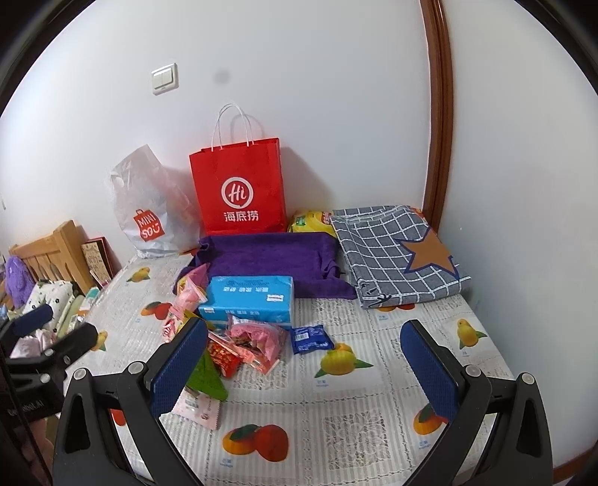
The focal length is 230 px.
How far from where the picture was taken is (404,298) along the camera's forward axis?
1.279 ft

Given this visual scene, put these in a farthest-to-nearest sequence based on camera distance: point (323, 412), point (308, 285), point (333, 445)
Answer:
point (308, 285) → point (323, 412) → point (333, 445)

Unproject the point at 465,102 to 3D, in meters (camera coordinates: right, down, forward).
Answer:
(0.425, -0.398, 0.389)

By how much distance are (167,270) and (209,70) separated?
568 mm

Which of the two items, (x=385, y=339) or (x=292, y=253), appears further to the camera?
(x=292, y=253)

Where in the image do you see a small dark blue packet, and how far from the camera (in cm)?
(311, 338), 33.8 cm

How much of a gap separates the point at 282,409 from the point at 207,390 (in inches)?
3.95

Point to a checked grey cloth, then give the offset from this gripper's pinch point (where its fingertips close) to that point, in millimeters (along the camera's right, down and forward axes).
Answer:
(396,251), offset (223, -45, 393)

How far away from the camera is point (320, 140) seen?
0.59 m

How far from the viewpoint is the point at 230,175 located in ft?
1.72

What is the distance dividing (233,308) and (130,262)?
0.49 m

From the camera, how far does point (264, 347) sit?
0.31 meters

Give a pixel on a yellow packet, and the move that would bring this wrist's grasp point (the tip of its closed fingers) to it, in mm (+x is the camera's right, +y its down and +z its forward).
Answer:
(310, 222), offset (19, -123, 499)

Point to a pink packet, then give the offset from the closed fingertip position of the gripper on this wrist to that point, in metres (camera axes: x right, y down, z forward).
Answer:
(258, 337), offset (-0.064, 0.078, 0.173)

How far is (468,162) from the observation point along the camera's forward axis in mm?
460

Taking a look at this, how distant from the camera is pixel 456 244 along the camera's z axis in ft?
1.91

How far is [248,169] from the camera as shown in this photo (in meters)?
0.52

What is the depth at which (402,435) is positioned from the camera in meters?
0.20

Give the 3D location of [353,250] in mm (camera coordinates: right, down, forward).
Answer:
(106, -9, 484)

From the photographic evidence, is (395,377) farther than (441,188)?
No

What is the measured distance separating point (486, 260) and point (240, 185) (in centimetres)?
65.1
